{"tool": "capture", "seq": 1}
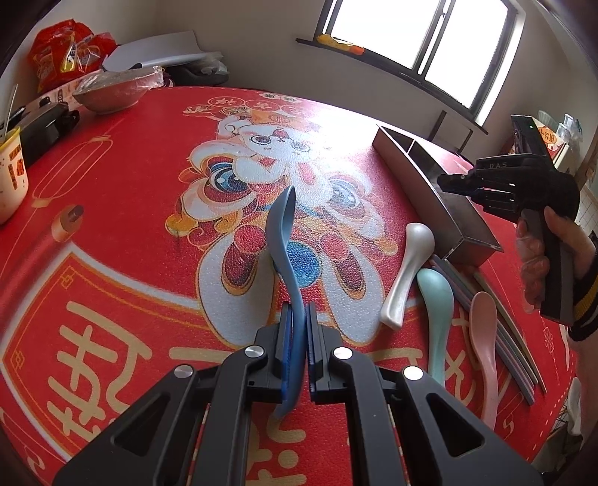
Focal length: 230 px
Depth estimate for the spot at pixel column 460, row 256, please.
20.0cm.
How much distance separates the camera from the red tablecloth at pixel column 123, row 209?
15.0cm.
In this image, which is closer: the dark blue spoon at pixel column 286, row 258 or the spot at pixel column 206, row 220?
The dark blue spoon at pixel column 286, row 258.
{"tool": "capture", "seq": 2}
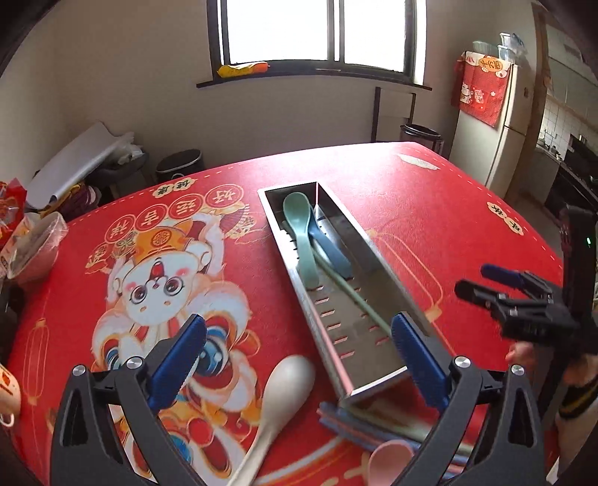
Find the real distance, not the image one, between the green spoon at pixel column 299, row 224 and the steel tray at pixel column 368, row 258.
10.0cm.
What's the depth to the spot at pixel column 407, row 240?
29.6cm.
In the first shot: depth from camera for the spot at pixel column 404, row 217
23.9cm.
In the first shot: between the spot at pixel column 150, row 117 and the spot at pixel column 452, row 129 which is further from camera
The spot at pixel column 452, row 129.
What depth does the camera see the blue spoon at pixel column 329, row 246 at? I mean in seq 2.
26.5cm.
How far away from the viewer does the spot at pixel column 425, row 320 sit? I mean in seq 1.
15.4cm.
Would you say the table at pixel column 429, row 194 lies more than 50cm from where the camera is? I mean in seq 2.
Nope.
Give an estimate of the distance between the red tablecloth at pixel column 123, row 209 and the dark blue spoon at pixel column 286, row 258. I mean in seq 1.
14.5cm.
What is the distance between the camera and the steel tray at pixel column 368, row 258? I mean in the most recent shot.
24.4cm.
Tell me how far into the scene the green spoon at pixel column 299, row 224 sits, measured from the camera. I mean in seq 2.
29.5cm.
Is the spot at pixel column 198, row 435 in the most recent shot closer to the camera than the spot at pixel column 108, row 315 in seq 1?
Nope.
